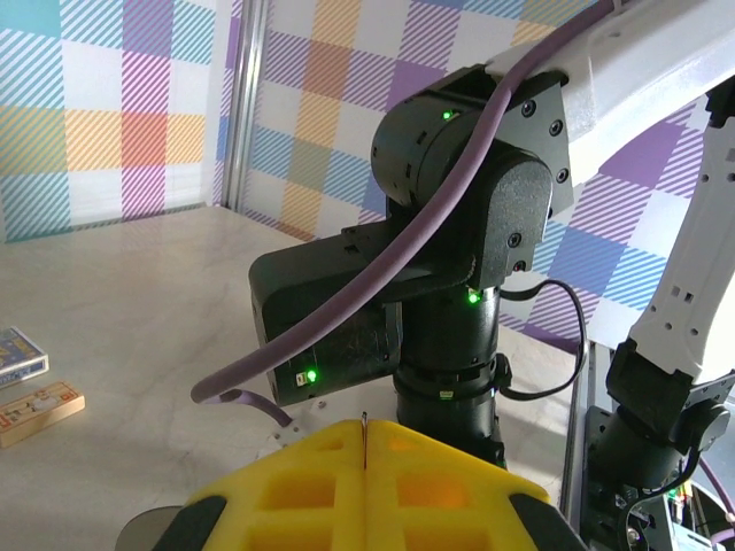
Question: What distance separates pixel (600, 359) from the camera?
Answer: About 67.8 centimeters from the camera.

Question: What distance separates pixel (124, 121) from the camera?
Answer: About 70.2 centimeters from the camera.

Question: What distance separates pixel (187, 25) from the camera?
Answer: About 73.9 centimeters from the camera.

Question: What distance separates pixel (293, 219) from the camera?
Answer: About 93.7 centimeters from the camera.

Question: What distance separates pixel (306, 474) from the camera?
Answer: About 7.1 centimeters from the camera.

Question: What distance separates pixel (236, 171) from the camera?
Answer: About 93.7 centimeters from the camera.

